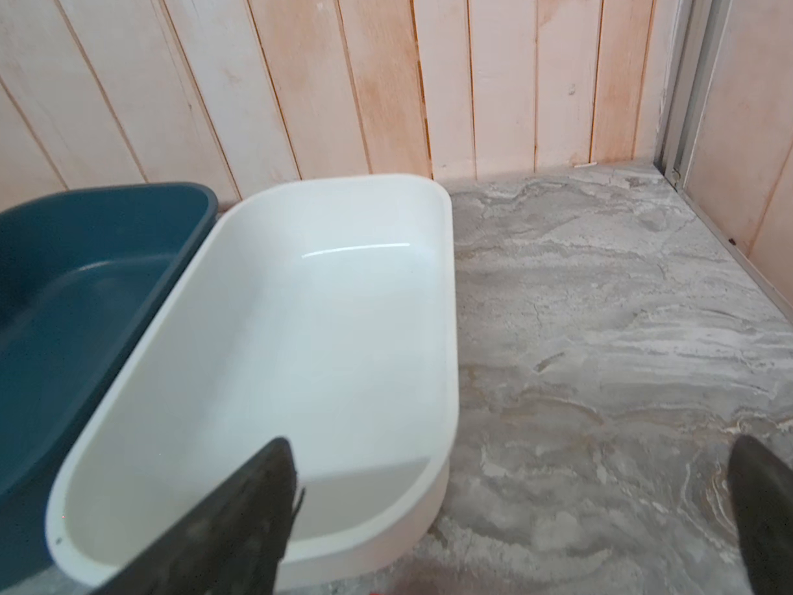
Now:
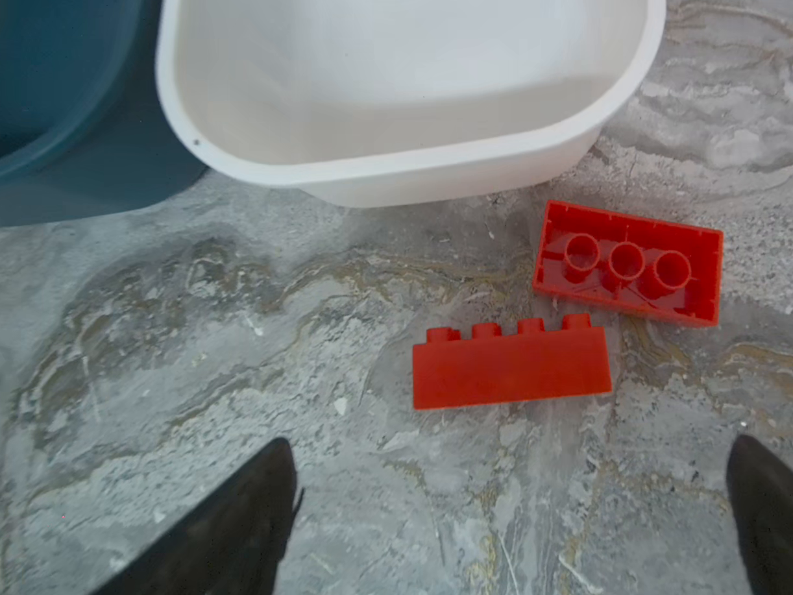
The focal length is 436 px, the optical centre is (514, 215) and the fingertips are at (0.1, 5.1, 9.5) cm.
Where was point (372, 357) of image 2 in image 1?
out of view
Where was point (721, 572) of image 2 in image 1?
out of view
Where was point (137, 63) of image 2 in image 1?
[53, 456]
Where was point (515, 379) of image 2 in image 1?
out of view
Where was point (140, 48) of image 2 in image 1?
[62, 443]
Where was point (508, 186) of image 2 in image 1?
[349, 573]
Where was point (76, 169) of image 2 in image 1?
out of view
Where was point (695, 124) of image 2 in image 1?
[524, 505]
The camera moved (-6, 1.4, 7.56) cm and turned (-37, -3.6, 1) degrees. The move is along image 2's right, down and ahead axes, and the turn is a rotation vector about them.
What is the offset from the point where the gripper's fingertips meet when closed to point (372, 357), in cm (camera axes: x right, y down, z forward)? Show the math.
Match in image 1: out of view, so can't triangulate
Estimated depth ≈ 18.2 cm
Right of the camera ≈ -5.9 cm
Down from the camera ≈ 5.5 cm
From the fingertips = (right, down, depth) - fingertips = (-5.9, 5.5, 18.2) - (0.1, 5.1, 9.5) = (-6.0, 0.4, 8.7) cm
If I closed now, would that point be between the fingertips? no
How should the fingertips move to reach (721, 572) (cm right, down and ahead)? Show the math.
Match in image 1: out of view, so can't triangulate
Estimated depth ≈ 15.2 cm
Right of the camera ≈ 7.3 cm
Down from the camera ≈ 11.7 cm
From the fingertips = (right, down, depth) - fingertips = (7.3, 11.7, 15.2) - (0.1, 5.1, 9.5) = (7.2, 6.6, 5.7) cm
If I closed now, would that point be between the fingertips? no
